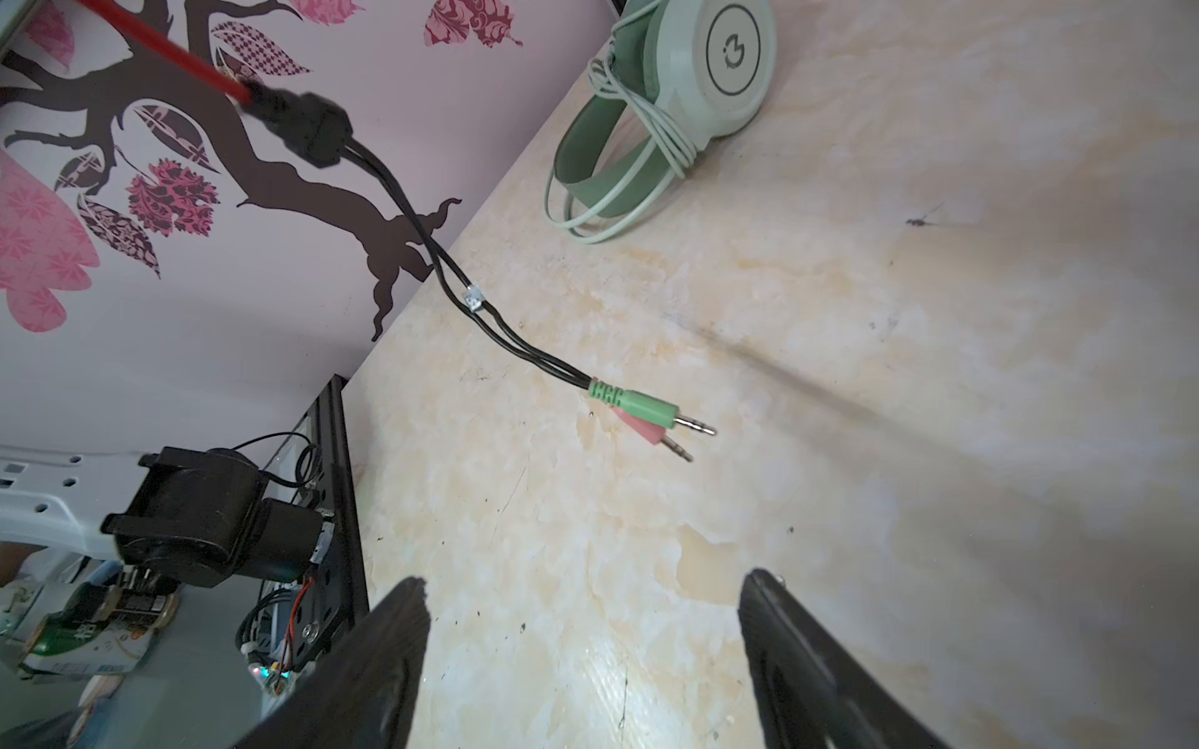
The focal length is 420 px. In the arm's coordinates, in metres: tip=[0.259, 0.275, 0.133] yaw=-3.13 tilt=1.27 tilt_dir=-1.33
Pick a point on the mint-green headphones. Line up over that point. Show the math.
Mint-green headphones: pixel (684, 66)
Where the gripper would land: (754, 662)
Offset right in the picture ~ 0.067 m, after correcting for the viewing angle (in raw pixels, the point is left of the landing spot)
Offset up in the picture ~ 0.301 m
Picture right, in the arm's axes = (cos(yaw), sin(yaw)) = (cos(-3.13), sin(-3.13)) = (-1.000, -0.012)
Picture up, in the arm's axes = (-sin(yaw), cos(yaw)) = (0.012, -1.000)
Move = offset right * picture right + offset up * picture up = 0.067 * (-1.000, -0.012) + 0.301 * (0.012, -1.000) = (-0.063, -0.302) m
New position = tip + move = (0.259, 0.275) + (-0.063, -0.302) = (0.196, -0.027) m
Distance to move = sqrt((-0.063)**2 + (-0.302)**2) = 0.309 m
Lined up to begin with (within 0.02 m)? 0.309 >= 0.02, so no
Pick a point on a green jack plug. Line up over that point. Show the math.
Green jack plug: pixel (639, 409)
Where the gripper would land: (754, 662)
Offset right in the picture ~ -0.001 m
Offset up in the picture ~ 0.072 m
Picture right, in the arm's axes = (cos(yaw), sin(yaw)) = (cos(-3.13), sin(-3.13)) = (-1.000, -0.012)
Picture up, in the arm's axes = (-sin(yaw), cos(yaw)) = (0.012, -1.000)
Move = offset right * picture right + offset up * picture up = -0.001 * (-1.000, -0.012) + 0.072 * (0.012, -1.000) = (0.002, -0.072) m
New position = tip + move = (0.259, 0.275) + (0.002, -0.072) = (0.261, 0.203) m
Distance to move = sqrt(0.002**2 + (-0.072)**2) = 0.072 m
Lined up to begin with (within 0.02 m)? 0.072 >= 0.02, so no
